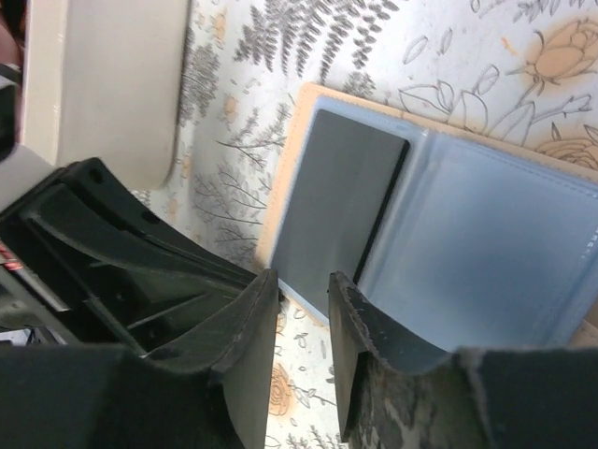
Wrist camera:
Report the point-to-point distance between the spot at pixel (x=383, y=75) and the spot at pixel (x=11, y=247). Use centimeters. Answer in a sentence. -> The actual distance between the spot at pixel (x=383, y=75) and the spot at pixel (x=11, y=247) is close to 17.4 centimeters.
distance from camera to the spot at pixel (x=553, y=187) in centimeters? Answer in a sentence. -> The camera is separated from the spot at pixel (x=553, y=187) by 11.4 centimeters.
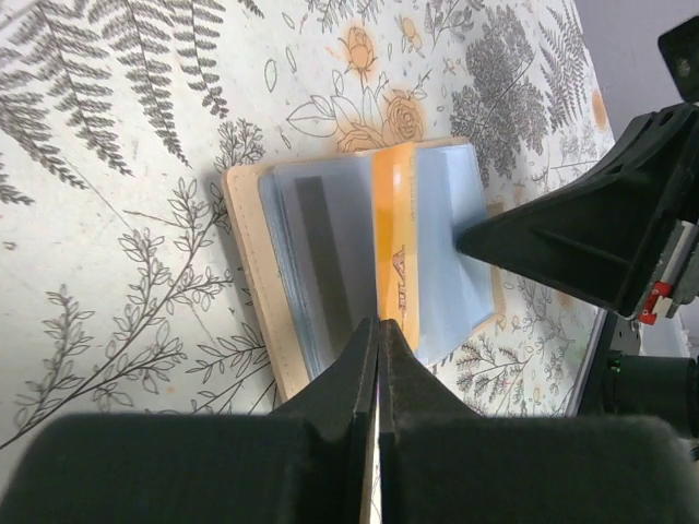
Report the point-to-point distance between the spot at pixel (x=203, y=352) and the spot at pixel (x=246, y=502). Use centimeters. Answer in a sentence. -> The actual distance between the spot at pixel (x=203, y=352) and the spot at pixel (x=246, y=502) is close to 12.4 centimeters.
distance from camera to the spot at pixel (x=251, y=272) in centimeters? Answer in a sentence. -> The camera is separated from the spot at pixel (x=251, y=272) by 15.1 centimeters.
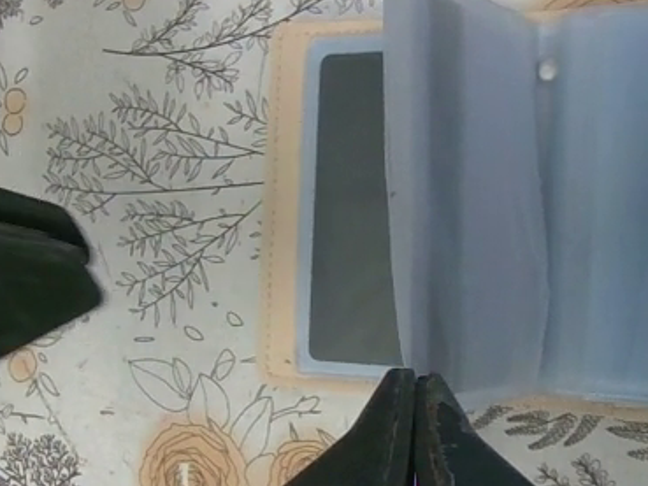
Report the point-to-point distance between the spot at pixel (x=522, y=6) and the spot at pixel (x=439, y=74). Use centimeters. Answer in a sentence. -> The actual distance between the spot at pixel (x=522, y=6) and the spot at pixel (x=439, y=74) is close to 5.9 centimeters.
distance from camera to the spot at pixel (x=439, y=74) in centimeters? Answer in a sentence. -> The camera is separated from the spot at pixel (x=439, y=74) by 16.0 centimeters.
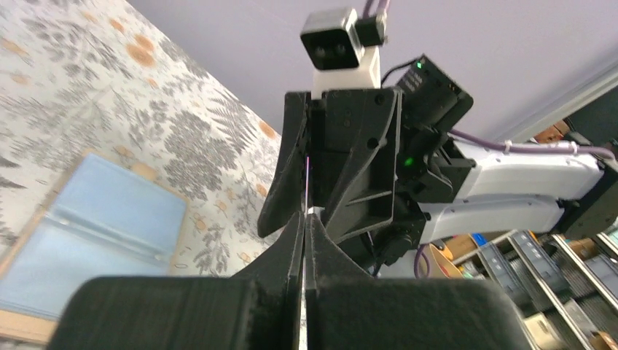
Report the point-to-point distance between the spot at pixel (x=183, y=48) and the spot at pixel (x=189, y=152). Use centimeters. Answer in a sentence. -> The actual distance between the spot at pixel (x=183, y=48) and the spot at pixel (x=189, y=152) is close to 29.2 centimeters.
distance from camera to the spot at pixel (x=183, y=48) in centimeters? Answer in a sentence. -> The camera is separated from the spot at pixel (x=183, y=48) by 57.4 centimeters.
